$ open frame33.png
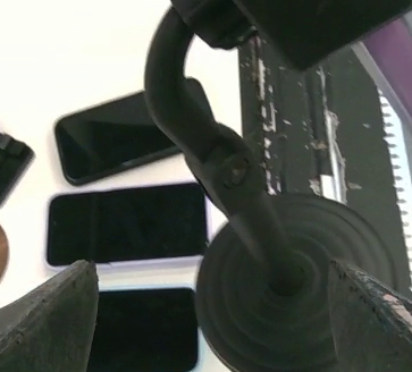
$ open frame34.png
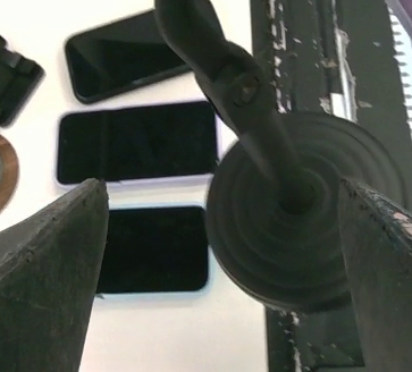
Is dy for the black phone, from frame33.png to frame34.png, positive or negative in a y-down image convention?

negative

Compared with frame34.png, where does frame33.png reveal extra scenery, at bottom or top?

top

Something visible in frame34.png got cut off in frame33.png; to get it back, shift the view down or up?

down

